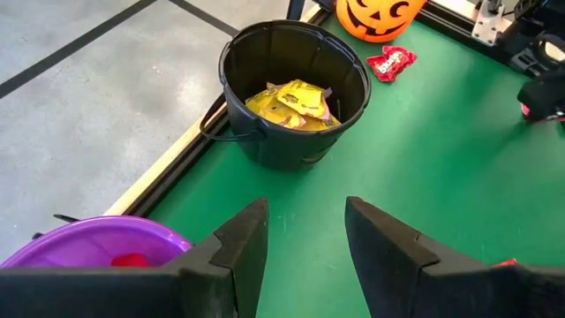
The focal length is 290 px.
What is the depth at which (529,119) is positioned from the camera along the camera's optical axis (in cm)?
54.0

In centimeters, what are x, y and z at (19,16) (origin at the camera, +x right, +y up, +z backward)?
(-146.8, 80.5, -157.7)

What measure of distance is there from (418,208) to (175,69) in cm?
151.2

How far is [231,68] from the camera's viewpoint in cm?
35.6

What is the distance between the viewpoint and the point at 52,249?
21.5 cm

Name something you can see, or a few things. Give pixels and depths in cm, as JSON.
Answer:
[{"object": "purple bucket", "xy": [79, 252], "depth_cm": 23.4}]

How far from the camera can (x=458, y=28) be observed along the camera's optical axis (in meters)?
0.630

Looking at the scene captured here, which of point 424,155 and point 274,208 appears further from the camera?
point 424,155

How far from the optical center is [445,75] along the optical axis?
22.45 inches

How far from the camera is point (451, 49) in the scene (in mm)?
613

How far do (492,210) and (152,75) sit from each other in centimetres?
159.0

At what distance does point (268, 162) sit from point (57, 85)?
1.560 m

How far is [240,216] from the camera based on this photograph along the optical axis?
86mm

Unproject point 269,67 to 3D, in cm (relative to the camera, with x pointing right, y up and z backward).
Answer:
(-2.1, 13.5, -41.2)

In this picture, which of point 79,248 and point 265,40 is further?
point 265,40

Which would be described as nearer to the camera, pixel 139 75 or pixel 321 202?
pixel 321 202

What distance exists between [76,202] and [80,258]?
1154 millimetres

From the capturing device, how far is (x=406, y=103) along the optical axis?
51.7cm
